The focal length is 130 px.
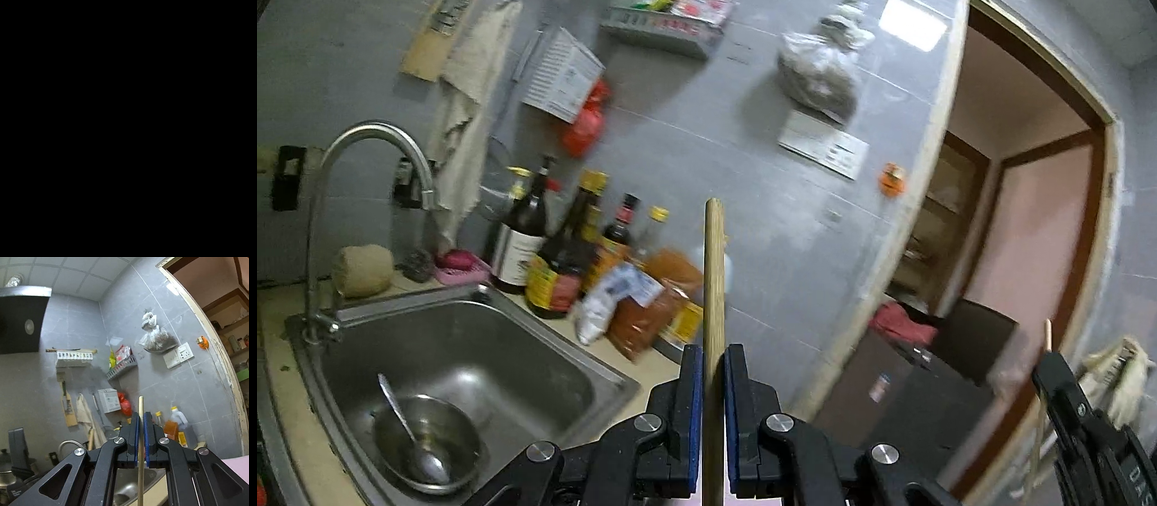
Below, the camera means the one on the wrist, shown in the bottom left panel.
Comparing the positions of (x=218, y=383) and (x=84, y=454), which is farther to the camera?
(x=218, y=383)

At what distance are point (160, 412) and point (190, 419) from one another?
0.624 ft

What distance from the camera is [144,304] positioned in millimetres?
781

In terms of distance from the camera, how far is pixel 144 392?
0.845 meters

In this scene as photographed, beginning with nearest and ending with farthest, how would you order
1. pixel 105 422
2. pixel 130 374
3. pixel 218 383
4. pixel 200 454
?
pixel 200 454
pixel 218 383
pixel 105 422
pixel 130 374

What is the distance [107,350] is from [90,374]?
29.7cm

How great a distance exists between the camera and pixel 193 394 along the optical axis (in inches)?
23.16

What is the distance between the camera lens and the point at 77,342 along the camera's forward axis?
927mm

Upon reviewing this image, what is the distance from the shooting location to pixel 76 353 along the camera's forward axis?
2.472 ft

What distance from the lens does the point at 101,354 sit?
1.031 meters

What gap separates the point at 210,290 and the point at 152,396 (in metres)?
1.899

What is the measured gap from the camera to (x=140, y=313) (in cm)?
82.0

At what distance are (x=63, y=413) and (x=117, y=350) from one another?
645mm

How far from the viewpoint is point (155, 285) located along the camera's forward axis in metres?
0.691

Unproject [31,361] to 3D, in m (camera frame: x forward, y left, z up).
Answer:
(0.658, 0.612, 0.130)

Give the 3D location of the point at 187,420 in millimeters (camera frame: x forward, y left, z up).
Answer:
(614, -344, -215)

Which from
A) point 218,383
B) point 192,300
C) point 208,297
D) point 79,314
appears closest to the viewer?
point 218,383

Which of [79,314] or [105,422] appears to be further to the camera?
[79,314]

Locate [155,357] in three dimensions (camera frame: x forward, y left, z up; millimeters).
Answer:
(758, -187, 146)

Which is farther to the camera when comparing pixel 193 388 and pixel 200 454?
pixel 193 388

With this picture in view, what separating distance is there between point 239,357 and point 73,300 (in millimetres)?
2152

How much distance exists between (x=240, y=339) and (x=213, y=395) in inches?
56.96

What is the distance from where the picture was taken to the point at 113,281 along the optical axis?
1048mm
